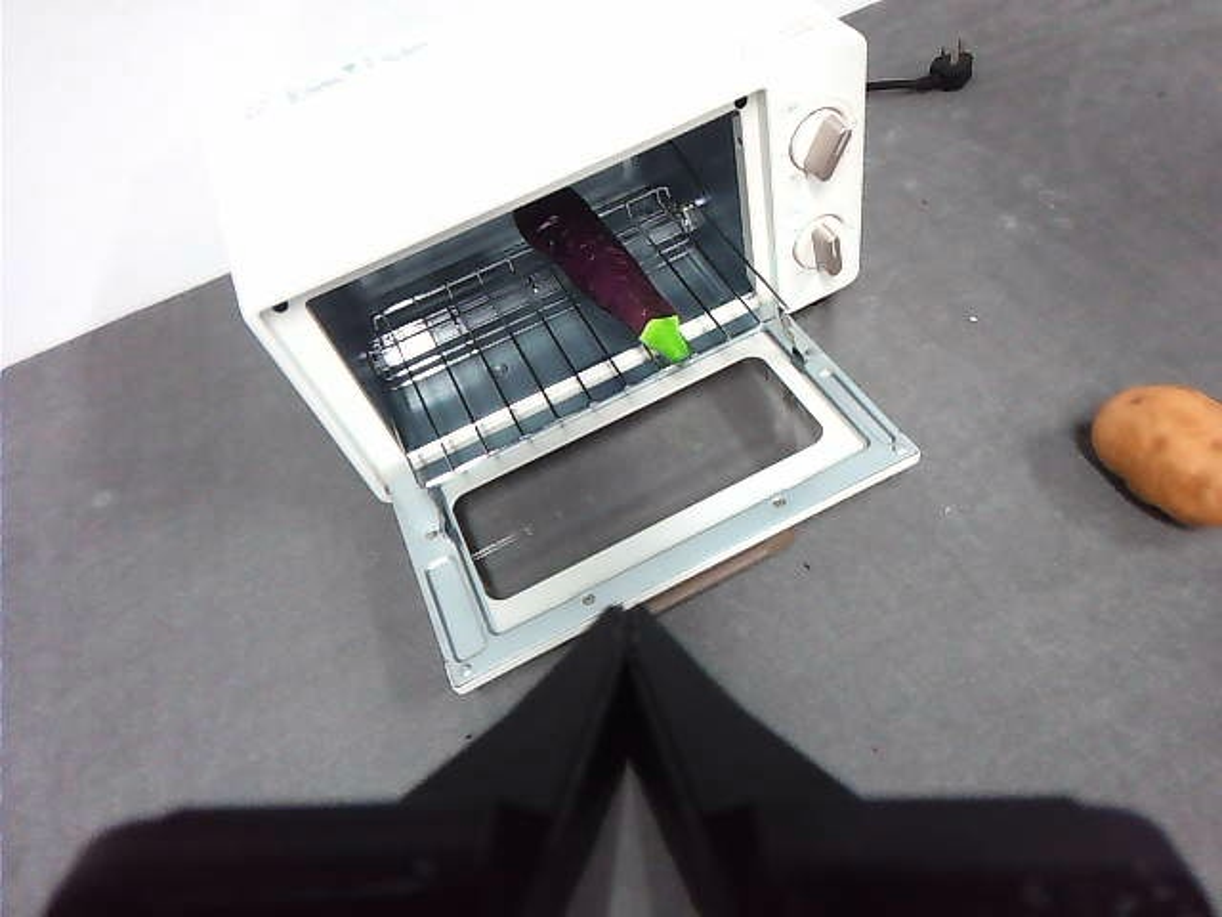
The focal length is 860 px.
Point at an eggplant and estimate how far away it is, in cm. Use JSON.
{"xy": [594, 274], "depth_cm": 53.6}
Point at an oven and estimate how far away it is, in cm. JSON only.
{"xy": [571, 172], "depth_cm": 44.5}
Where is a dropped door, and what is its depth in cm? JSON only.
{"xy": [650, 488], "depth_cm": 57.2}
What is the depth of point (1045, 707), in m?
0.442
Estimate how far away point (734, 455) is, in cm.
57.3
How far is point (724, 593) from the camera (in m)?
0.516
